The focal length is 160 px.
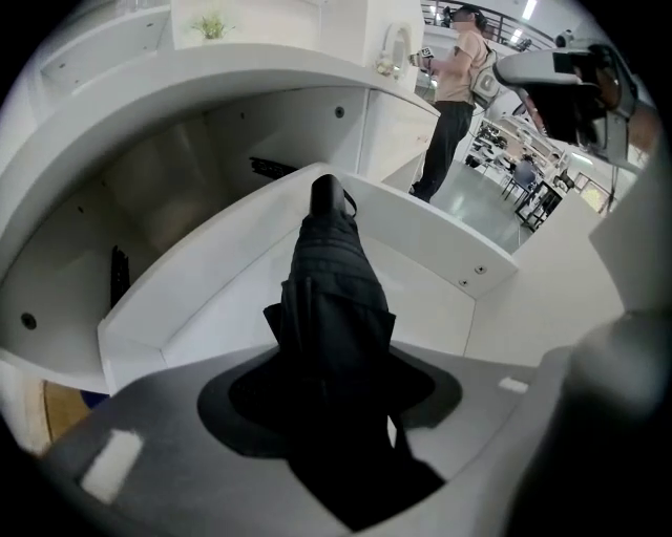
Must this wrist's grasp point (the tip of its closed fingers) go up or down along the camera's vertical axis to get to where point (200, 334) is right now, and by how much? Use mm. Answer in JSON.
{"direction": "down", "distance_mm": 28}

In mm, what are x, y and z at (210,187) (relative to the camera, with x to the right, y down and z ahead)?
(-479, -308, 492)

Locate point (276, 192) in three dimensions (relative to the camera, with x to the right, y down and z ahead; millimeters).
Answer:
(-70, -91, 180)

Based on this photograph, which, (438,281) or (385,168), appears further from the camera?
(385,168)

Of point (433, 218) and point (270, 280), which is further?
point (270, 280)

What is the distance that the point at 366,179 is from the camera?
188mm

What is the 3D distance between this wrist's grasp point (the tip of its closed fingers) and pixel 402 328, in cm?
8.8

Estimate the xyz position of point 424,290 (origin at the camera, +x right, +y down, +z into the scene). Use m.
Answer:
(0.119, 0.032, 0.187)

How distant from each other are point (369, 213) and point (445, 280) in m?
0.143

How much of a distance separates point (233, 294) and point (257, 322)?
0.052 meters

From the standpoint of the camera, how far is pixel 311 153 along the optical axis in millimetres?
232

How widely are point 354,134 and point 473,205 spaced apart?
7.700 feet

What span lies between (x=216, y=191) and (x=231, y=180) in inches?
3.97

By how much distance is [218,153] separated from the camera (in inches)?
16.65

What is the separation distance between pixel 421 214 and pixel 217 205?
732mm

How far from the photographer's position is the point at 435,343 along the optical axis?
0.150 m

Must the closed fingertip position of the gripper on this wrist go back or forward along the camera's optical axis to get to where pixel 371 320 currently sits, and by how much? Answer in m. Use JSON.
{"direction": "back", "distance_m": 0.024}

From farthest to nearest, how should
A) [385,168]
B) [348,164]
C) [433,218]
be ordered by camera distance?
[385,168], [348,164], [433,218]

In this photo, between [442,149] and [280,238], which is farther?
[442,149]

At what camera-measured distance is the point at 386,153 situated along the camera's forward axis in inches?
9.64

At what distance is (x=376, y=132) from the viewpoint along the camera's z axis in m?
0.176

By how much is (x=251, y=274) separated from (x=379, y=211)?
0.621 feet

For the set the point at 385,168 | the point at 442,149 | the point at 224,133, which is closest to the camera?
the point at 385,168

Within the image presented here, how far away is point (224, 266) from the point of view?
0.562 ft

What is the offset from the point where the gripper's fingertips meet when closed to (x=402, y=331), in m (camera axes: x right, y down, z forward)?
(0.069, 0.020, 0.049)

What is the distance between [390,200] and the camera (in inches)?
7.07

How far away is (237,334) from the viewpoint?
6.01 inches
